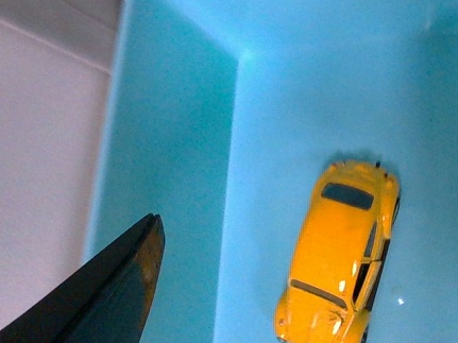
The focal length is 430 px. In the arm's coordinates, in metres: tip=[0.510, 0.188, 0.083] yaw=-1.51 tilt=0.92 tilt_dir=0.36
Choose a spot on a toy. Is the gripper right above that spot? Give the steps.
Toy: pixel (324, 307)
Where the gripper would land: (399, 252)
Error right in the picture ≈ -0.034 m
Error up in the picture ≈ -0.027 m
Picture right, in the arm's axes = (cos(yaw), sin(yaw)) = (cos(-1.51), sin(-1.51)) = (0.061, -0.998)
Picture up, in the arm's axes = (-sin(yaw), cos(yaw)) = (0.998, 0.061)
Move = error right × picture right + error up × picture up = -0.034 × (0.061, -0.998) + (-0.027) × (0.998, 0.061) = (-0.029, 0.032) m
New position = tip + move = (0.510, 0.188) + (-0.029, 0.032) = (0.481, 0.220) m
Length of the move = √((-0.029)² + 0.032²) = 0.043 m
Lined up (within 0.02 m)? 0.043 ≥ 0.02, so no
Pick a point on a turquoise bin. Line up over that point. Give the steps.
Turquoise bin: pixel (442, 39)
Where the gripper would land: (399, 252)
Error right in the picture ≈ 0.035 m
Error up in the picture ≈ 0.121 m
Picture right, in the arm's axes = (cos(yaw), sin(yaw)) = (cos(-1.51), sin(-1.51)) = (0.061, -0.998)
Picture up, in the arm's axes = (-sin(yaw), cos(yaw)) = (0.998, 0.061)
Move = error right × picture right + error up × picture up = 0.035 × (0.061, -0.998) + 0.121 × (0.998, 0.061) = (0.123, -0.028) m
New position = tip + move = (0.510, 0.188) + (0.123, -0.028) = (0.633, 0.160) m
Length of the move = √(0.123² + (-0.028)²) = 0.126 m
Lined up before moving (within 0.02 m)? 0.126 ≥ 0.02, so no
